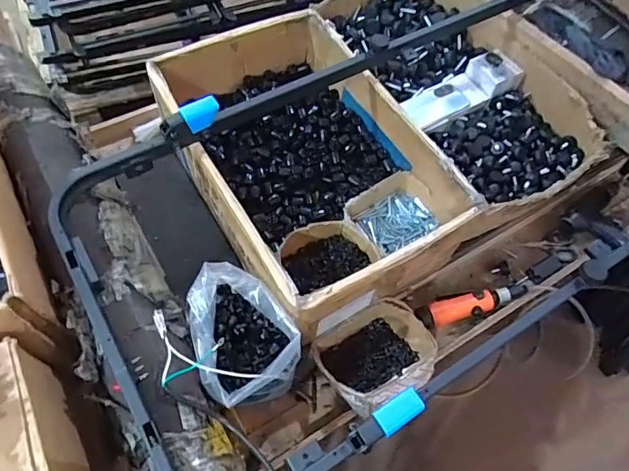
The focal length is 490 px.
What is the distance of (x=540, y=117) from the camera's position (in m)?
1.01

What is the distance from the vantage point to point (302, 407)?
790 millimetres

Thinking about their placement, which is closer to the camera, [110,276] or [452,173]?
[110,276]

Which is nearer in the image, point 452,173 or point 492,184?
point 452,173

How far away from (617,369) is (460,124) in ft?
3.27

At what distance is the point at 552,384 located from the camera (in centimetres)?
148.4

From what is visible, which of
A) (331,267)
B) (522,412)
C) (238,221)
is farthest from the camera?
(522,412)

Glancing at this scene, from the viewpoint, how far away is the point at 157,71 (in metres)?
0.81

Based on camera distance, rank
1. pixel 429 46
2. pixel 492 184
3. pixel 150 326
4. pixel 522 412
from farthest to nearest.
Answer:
pixel 522 412 → pixel 429 46 → pixel 492 184 → pixel 150 326

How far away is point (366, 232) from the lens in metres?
0.86

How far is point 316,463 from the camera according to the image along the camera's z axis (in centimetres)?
51.6

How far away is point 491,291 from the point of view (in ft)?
2.82

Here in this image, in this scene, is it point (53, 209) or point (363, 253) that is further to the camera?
point (363, 253)

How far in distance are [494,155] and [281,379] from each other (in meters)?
0.58

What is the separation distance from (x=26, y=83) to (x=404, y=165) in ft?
2.13

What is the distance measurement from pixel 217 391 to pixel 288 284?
16.0cm

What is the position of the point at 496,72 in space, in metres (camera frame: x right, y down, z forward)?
(0.368, -0.329, 0.988)

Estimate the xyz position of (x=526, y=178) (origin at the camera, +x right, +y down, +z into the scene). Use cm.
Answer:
(38.9, -10.4, 90.1)

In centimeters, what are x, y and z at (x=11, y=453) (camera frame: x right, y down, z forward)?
(-29.9, 21.5, 48.7)

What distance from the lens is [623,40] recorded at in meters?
0.95

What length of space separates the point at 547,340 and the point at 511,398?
0.24m

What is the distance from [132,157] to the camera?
699 mm

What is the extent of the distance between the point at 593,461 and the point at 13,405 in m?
1.51
